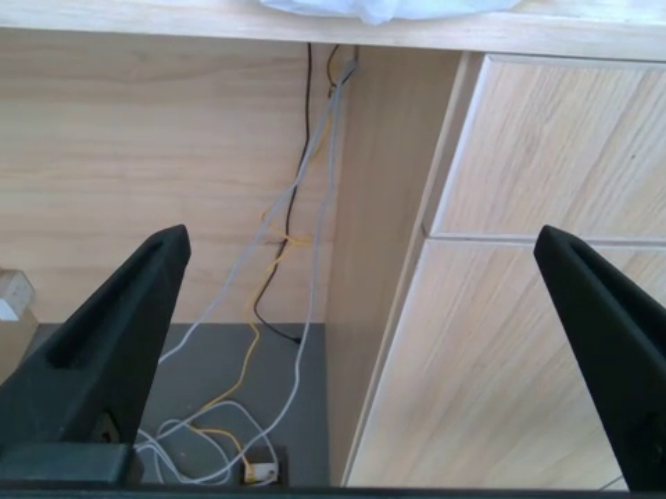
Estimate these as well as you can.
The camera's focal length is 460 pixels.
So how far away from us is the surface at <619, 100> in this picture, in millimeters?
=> 244
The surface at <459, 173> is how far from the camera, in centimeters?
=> 27.4
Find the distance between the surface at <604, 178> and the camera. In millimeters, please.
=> 280
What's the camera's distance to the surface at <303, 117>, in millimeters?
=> 787
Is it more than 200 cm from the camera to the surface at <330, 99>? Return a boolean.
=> false
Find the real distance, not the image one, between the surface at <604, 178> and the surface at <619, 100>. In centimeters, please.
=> 5.1
